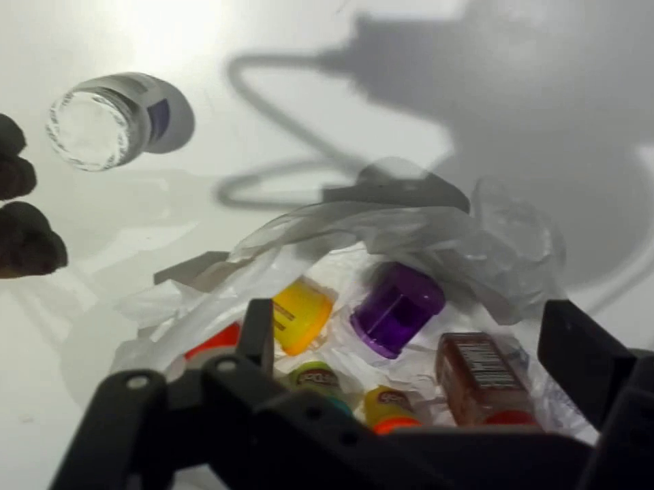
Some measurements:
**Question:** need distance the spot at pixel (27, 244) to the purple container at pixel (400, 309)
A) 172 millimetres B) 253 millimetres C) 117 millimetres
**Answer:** B

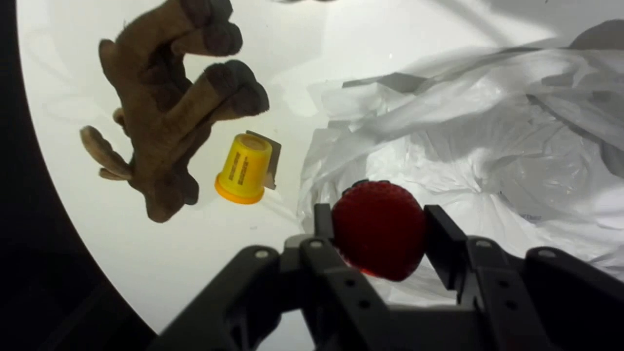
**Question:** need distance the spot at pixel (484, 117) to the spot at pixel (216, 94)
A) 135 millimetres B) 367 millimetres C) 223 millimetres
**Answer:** C

